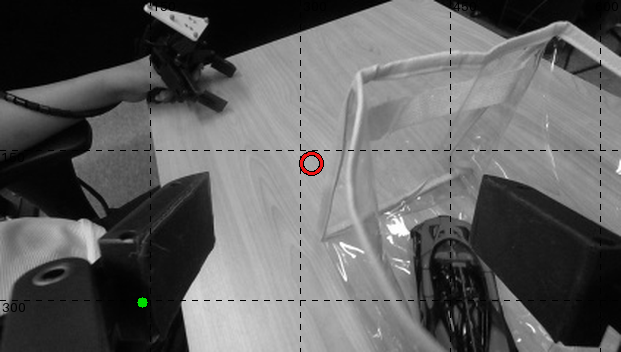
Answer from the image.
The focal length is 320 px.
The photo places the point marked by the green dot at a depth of 2.5 in.
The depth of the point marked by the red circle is 16.4 in.
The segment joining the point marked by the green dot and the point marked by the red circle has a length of 14.1 in.
